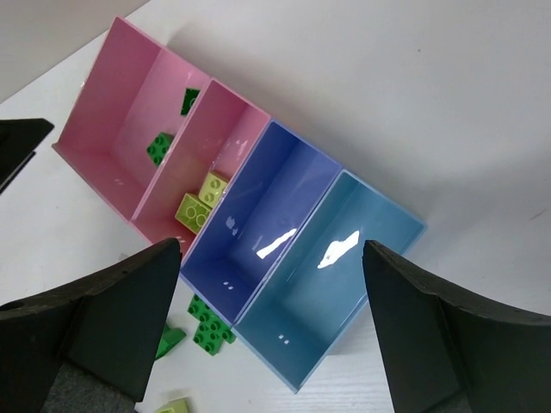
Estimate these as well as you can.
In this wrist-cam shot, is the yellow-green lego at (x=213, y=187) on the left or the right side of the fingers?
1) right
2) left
2
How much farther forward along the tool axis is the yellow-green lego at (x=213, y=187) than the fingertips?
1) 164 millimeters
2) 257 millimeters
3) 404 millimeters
1
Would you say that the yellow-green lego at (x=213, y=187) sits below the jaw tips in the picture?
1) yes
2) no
2
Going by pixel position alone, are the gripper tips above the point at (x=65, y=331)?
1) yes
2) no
1
